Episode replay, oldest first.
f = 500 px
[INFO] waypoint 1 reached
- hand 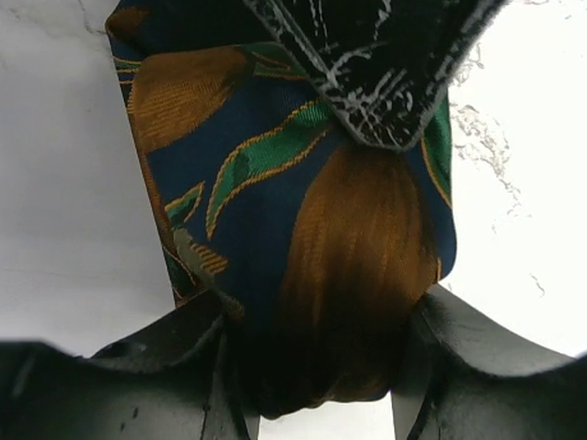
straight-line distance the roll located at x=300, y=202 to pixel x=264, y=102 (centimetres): 2.0
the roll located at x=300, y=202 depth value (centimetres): 9.1
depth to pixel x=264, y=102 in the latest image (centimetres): 9.4
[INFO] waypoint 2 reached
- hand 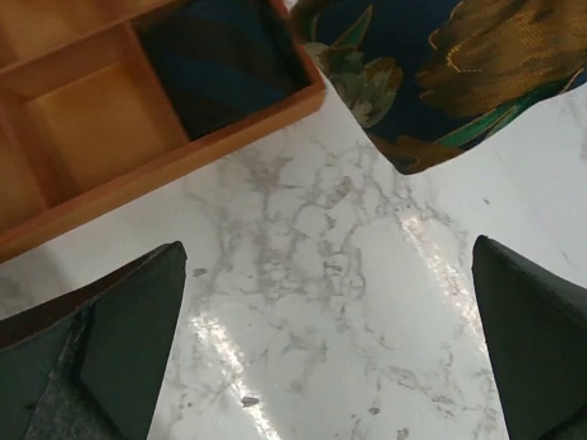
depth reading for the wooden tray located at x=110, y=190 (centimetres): 29.2
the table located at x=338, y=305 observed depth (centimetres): 34.0
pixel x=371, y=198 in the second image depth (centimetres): 34.3
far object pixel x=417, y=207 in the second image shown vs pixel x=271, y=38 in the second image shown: pixel x=417, y=207 in the second image shown
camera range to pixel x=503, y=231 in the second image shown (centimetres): 34.7
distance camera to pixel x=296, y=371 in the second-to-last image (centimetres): 9.9
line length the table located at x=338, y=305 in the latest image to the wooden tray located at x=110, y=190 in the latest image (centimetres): 16.1
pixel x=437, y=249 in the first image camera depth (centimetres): 9.8
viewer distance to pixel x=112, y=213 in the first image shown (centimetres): 14.6
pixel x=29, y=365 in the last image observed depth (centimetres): 7.9
